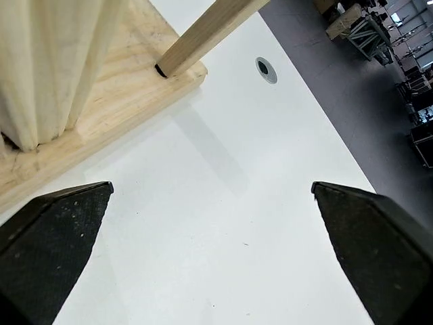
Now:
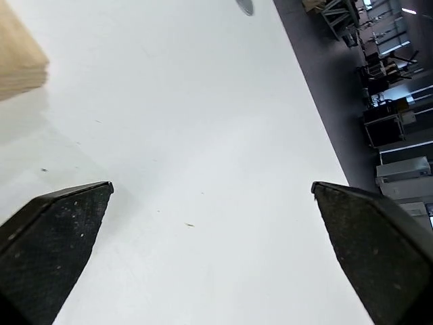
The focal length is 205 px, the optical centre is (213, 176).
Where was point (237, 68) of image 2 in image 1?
[266, 127]
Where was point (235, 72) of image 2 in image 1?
[265, 131]
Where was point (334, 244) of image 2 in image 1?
on the gripper
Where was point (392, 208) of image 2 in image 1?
on the gripper
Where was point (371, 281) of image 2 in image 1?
on the gripper
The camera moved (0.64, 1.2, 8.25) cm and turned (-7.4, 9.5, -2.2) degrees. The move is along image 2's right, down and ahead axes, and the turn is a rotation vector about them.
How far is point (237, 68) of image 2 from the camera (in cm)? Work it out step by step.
In image 1: (266, 127)
Lens distortion: small
With the camera's turn undone = (266, 127) rotated by (7.4, -9.5, 2.2) degrees = (235, 101)
Shift in y = 101 − 68 = 33 px
Pixels from centre = 101 − 176 = -75 px
Depth = (focal length × move down − pixels from centre × move ahead) / shift = (205 × 1.2 − (-75) × 8.25) / 33 = (246 − (-618.75)) / 33 = 864.75 / 33 = 26.2 cm
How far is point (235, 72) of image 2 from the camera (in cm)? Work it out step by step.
In image 1: (265, 131)
Lens distortion: small
With the camera's turn undone = (265, 131) rotated by (7.4, -9.5, 2.2) degrees = (233, 105)
Shift in y = 105 − 72 = 33 px
Pixels from centre = 105 − 176 = -71 px
Depth = (focal length × move down − pixels from centre × move ahead) / shift = (205 × 1.2 − (-71) × 8.25) / 33 = (246 − (-585.75)) / 33 = 831.75 / 33 = 25.2 cm
